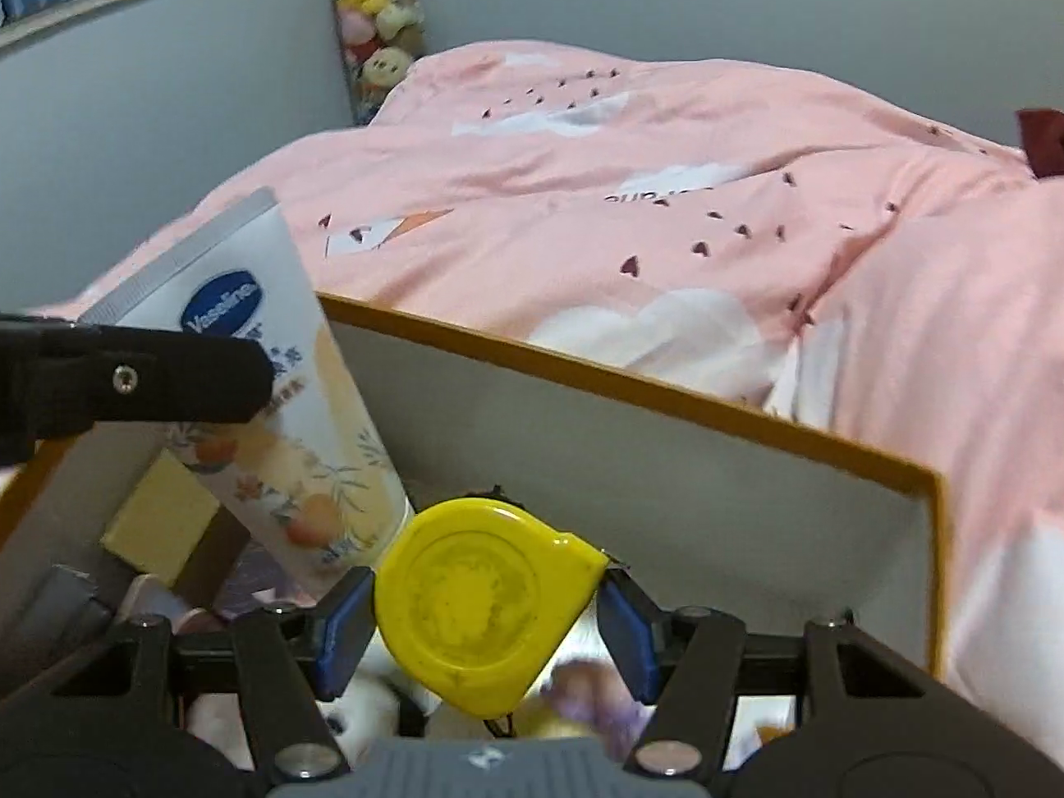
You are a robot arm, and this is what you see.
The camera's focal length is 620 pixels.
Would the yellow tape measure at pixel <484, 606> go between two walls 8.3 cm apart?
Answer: yes
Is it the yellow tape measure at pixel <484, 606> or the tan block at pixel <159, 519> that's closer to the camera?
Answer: The yellow tape measure is in front.
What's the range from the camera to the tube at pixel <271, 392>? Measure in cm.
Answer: Roughly 13.0 cm from the viewpoint.
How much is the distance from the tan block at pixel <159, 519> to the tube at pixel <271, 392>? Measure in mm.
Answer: Somewhere around 131 mm.
